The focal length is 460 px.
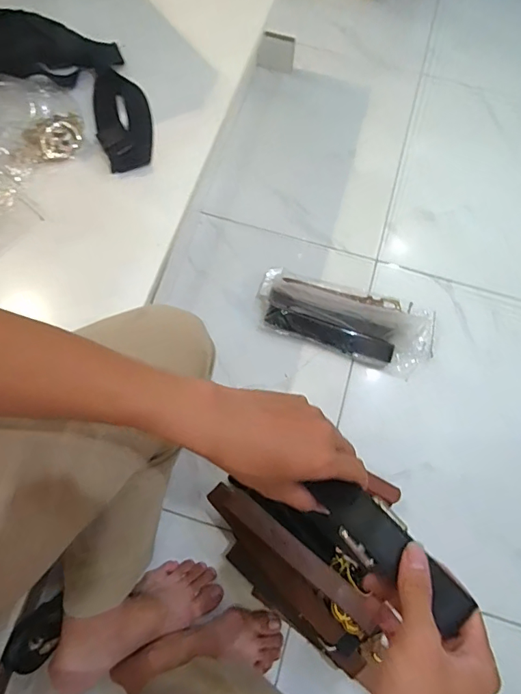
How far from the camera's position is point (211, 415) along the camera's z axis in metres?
0.335

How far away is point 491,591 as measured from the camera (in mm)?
748

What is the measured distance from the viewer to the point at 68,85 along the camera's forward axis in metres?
0.705

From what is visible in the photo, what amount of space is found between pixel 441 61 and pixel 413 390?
947 millimetres

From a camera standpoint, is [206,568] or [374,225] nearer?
[206,568]

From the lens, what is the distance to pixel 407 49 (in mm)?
1229

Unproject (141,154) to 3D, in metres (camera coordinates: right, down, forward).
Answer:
(-0.169, -0.276, 0.651)

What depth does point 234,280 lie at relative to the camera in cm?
94.0

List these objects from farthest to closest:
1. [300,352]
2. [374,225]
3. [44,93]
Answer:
1. [374,225]
2. [300,352]
3. [44,93]

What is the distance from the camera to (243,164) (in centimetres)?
106.8

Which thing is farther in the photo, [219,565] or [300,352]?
[300,352]

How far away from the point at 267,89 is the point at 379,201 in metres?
0.420

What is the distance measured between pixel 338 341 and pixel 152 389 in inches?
23.96

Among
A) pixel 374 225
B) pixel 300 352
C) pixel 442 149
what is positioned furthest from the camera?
pixel 442 149

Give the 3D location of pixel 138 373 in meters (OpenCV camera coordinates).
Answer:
(-0.086, 0.019, 0.321)

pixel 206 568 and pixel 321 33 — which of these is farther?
pixel 321 33

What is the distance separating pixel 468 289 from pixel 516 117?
1.834ft

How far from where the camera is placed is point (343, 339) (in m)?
0.882

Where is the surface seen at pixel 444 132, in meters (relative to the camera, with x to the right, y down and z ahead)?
(0.464, -0.542, 1.149)

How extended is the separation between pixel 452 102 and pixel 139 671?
138.6 centimetres

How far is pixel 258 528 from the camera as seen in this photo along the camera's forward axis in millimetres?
651

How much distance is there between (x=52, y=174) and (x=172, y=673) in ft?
2.241

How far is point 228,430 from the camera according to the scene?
1.110 ft
